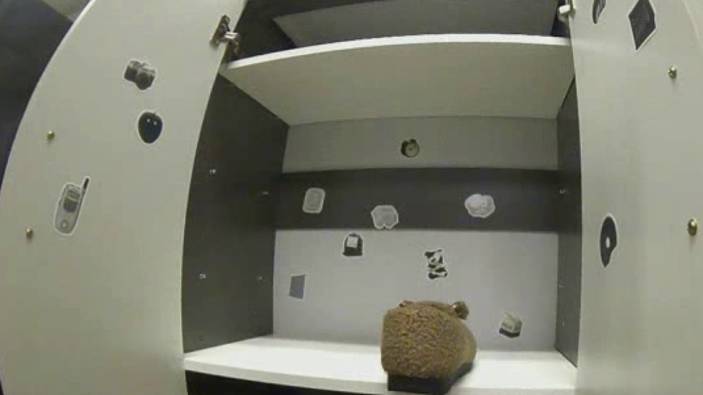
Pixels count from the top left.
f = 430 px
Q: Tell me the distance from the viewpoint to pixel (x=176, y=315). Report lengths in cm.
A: 48.0 cm
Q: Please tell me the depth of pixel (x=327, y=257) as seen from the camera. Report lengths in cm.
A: 74.5 cm
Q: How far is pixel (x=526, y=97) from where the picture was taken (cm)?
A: 60.6 cm
